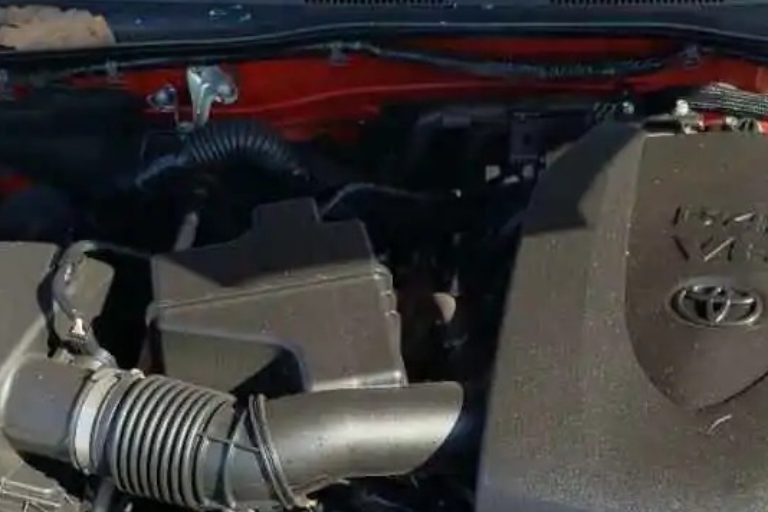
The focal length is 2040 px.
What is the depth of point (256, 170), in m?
2.231
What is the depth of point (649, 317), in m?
1.879
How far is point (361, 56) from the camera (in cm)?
223.4
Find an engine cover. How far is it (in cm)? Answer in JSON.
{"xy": [714, 364], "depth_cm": 184.2}
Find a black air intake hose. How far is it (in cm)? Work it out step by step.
Pixel: (226, 435)
Endpoints: (7, 426), (458, 442)
Apparent span = √((458 - 7)² + (442 - 426)²) = 451 px
Real span ≈ 41.3 cm
Distance from the camera = focal length · real span / apparent span = 2040 · 41.3 / 451 = 186.8 cm
